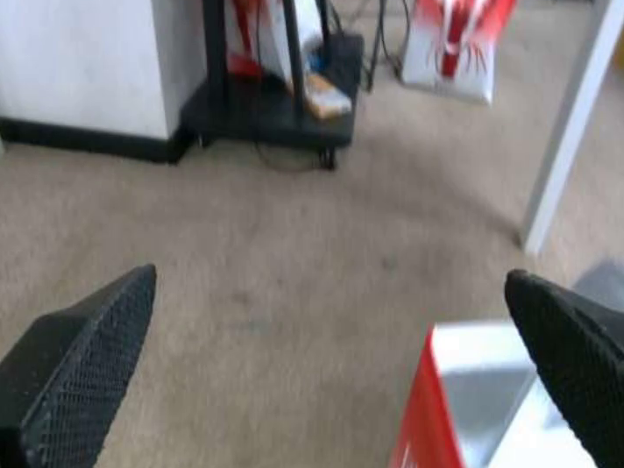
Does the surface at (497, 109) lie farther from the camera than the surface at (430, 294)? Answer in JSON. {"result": true}
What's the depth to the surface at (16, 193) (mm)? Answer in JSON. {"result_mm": 745}
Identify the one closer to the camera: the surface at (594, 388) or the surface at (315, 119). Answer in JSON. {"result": "surface at (594, 388)"}
